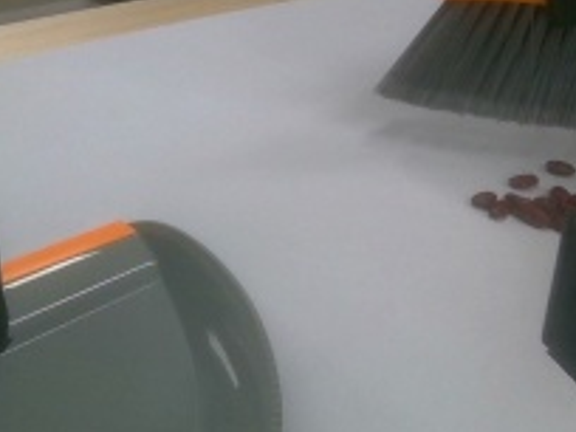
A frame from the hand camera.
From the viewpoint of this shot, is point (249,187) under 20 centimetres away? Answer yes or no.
no
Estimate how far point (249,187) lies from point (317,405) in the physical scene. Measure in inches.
Best guess: 4.7 inches.
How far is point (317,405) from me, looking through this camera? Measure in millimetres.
The depth is 207 millimetres.
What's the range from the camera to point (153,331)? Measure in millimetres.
About 216 millimetres from the camera.
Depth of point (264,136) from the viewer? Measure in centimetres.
It's roughly 33.2 centimetres from the lens.
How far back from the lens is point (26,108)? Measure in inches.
About 12.7 inches from the camera.
